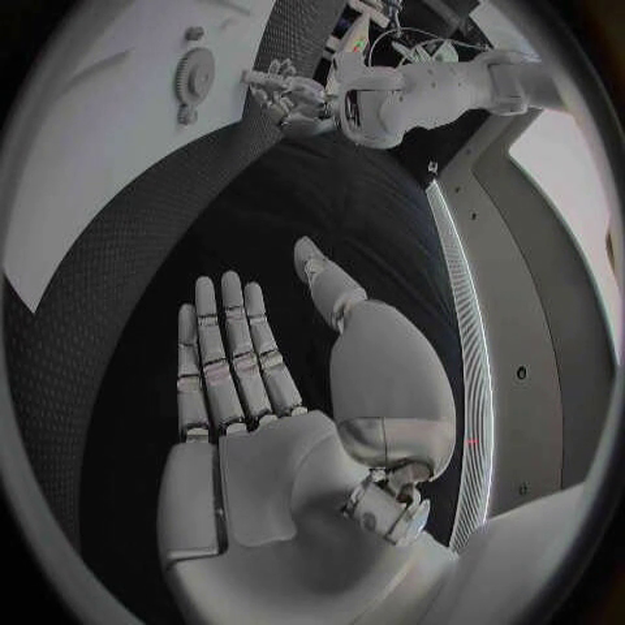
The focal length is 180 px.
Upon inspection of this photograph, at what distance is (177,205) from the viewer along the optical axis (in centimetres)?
21.0

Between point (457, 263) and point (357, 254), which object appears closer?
point (357, 254)

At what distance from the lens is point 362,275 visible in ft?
2.87

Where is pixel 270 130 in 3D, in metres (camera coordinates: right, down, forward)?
(-0.104, -0.409, 0.385)

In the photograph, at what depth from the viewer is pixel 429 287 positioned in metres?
1.14

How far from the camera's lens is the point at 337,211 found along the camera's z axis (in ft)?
3.17

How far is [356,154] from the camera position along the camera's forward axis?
1401mm

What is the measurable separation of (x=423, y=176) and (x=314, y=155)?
2.10 metres

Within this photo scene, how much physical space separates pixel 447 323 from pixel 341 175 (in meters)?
1.22

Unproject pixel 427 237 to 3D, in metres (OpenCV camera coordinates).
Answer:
(1.191, -0.593, 1.431)

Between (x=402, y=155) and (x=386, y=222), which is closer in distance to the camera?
(x=386, y=222)

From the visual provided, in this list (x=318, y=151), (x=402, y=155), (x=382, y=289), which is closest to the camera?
(x=382, y=289)

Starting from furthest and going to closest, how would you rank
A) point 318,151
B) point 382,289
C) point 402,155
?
point 402,155
point 318,151
point 382,289

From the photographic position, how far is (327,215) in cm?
91.7

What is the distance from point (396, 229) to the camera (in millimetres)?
1191

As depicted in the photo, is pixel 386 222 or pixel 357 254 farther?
pixel 386 222

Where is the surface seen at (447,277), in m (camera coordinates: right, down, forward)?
(1.340, -0.265, 1.349)

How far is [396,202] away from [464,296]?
0.94 m

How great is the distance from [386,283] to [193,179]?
0.96m

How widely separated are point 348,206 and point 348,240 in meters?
0.26

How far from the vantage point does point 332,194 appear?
1.00 meters

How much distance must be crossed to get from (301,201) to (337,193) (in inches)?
12.58

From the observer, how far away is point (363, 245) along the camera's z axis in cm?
95.9
